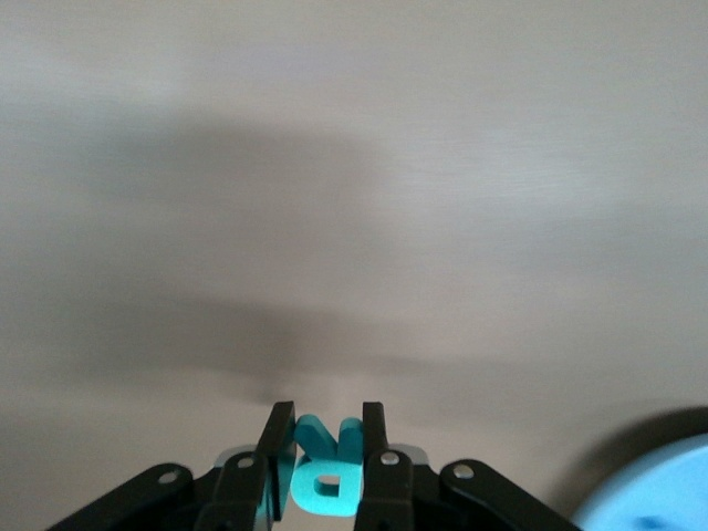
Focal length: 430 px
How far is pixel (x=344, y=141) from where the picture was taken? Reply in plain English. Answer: Estimated at 0.197 m.
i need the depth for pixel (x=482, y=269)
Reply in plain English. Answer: It's roughly 0.214 m from the lens.
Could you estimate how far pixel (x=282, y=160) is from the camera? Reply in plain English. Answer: 0.198 m, roughly.
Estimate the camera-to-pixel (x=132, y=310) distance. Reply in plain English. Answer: 0.212 m from the camera.
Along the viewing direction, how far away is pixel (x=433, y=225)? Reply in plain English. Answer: 0.208 m or so.
